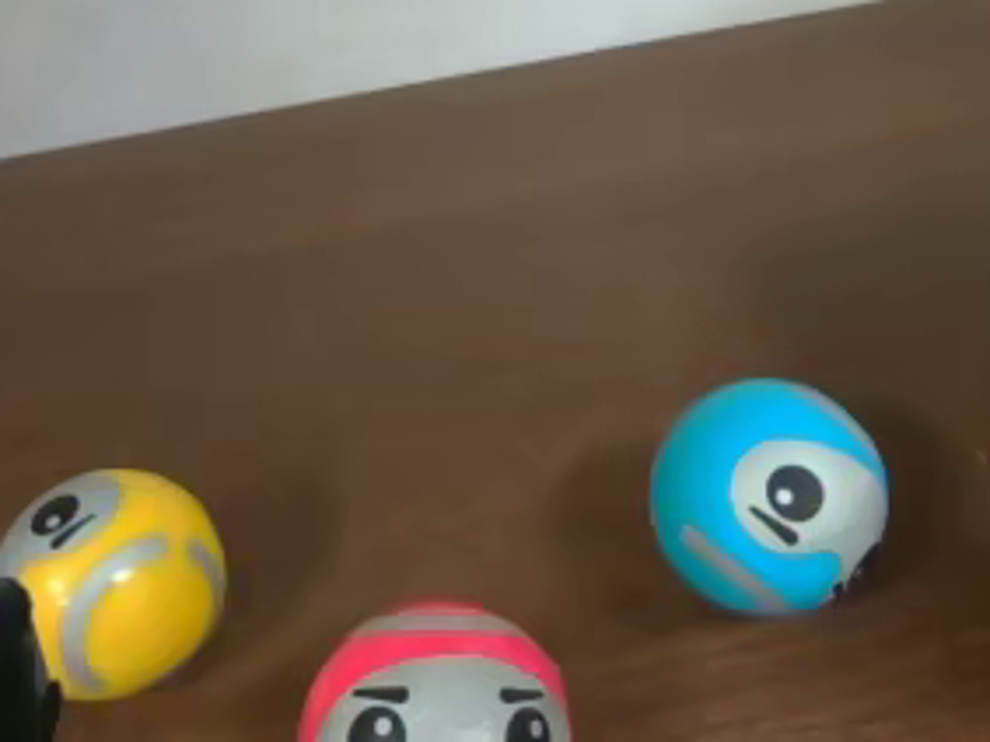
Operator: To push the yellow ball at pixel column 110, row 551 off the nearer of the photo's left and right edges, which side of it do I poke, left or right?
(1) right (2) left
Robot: 1
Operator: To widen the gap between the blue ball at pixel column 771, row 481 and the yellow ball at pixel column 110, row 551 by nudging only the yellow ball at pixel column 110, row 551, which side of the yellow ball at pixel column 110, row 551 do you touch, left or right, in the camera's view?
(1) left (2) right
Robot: 2
